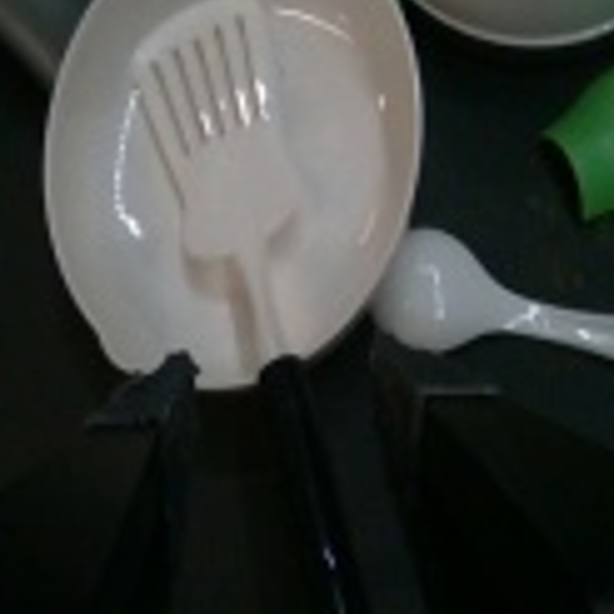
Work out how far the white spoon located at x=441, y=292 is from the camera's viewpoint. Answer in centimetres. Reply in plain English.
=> The depth is 24.3 cm.
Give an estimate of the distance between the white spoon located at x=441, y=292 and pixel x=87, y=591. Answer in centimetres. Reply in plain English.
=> I get 17.9 cm.
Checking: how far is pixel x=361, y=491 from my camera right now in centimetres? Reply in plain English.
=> It's about 24.9 cm away.
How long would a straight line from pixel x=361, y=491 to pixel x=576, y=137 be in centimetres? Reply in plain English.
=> Estimated: 10.6 cm.
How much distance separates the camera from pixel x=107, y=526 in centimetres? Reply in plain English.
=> 8.8 cm from the camera.
